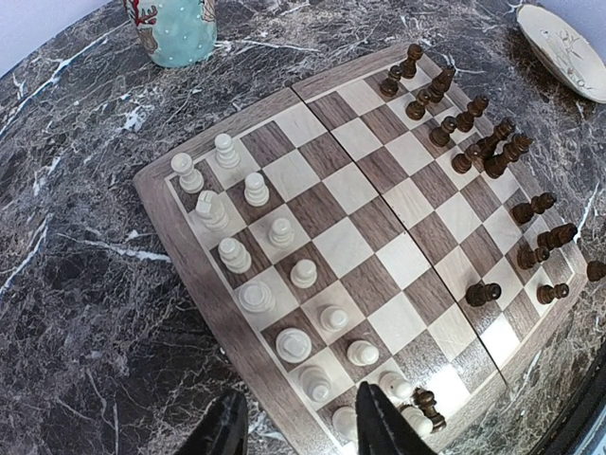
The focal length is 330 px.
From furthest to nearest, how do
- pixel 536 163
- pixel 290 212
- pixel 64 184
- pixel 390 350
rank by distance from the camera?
pixel 536 163
pixel 64 184
pixel 290 212
pixel 390 350

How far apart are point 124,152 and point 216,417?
25.0 cm

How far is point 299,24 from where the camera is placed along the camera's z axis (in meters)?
0.306

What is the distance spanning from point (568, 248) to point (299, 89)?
0.894 ft

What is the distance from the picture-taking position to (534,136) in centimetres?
27.9

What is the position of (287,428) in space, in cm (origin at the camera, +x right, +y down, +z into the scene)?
(-0.5, 12.3, 17.5)

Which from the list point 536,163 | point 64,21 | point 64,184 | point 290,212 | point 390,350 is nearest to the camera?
point 390,350

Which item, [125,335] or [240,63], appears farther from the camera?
[240,63]

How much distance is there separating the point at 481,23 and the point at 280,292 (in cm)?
43.9

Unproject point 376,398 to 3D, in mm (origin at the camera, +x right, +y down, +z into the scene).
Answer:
(22, 47, 79)

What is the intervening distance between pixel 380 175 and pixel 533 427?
0.260 meters

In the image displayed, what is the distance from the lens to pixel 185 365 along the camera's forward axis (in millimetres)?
206

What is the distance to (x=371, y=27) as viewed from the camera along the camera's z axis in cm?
31.1

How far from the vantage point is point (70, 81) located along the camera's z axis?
27.8 centimetres

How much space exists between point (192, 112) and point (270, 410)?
0.800 ft

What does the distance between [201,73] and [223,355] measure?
25.1 centimetres

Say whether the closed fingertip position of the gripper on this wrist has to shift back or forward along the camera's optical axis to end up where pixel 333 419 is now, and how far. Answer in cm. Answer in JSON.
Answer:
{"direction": "forward", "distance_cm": 8.4}

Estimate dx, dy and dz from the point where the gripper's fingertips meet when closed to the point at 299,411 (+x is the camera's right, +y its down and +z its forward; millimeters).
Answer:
(1, 58, 86)

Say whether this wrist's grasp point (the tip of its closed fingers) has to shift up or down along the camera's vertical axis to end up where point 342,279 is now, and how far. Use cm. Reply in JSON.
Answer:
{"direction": "up", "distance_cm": 2.2}

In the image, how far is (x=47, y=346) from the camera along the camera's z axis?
0.201 metres

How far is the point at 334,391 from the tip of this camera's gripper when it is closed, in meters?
0.104

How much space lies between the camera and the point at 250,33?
0.299 meters

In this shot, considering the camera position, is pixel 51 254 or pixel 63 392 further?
pixel 51 254

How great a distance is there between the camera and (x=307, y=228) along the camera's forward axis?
0.212 m

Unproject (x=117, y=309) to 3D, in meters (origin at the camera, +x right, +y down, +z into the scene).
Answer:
(-0.133, 0.060, 0.215)

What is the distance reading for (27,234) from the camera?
8.95 inches
